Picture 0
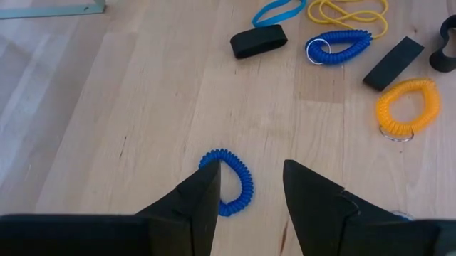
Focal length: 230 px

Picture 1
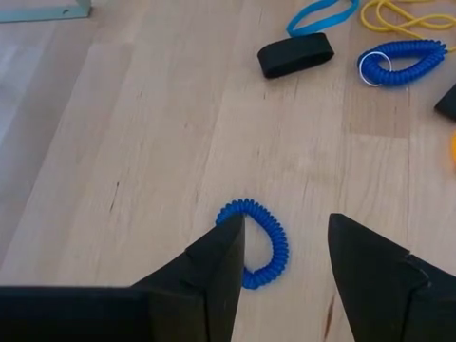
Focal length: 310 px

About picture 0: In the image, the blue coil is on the right.
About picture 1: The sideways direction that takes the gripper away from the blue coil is left.
